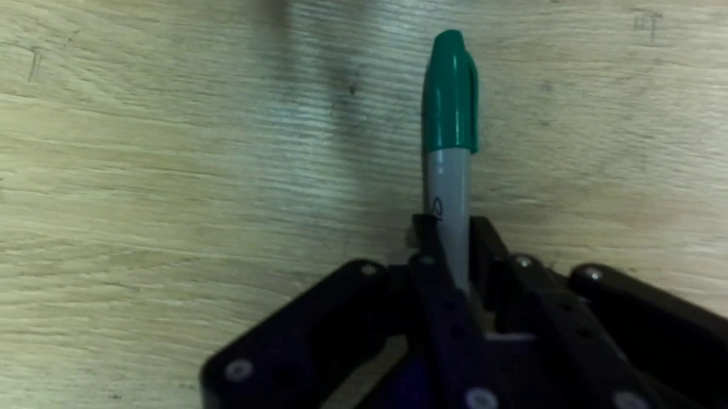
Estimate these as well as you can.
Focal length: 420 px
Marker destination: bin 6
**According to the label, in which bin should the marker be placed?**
The marker should be placed in bin 6.

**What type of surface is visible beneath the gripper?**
A light wood-grain surface

**How much distance separates the camera from the point at (183, 289)?**
~18.0 centimeters.

**Kindly provide the distance between the point at (172, 208) and the green cap at (450, 103).**
~12.6 centimeters.

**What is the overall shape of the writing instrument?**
Long, slender and roughly cylindrical

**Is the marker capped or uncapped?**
The marker is capped.

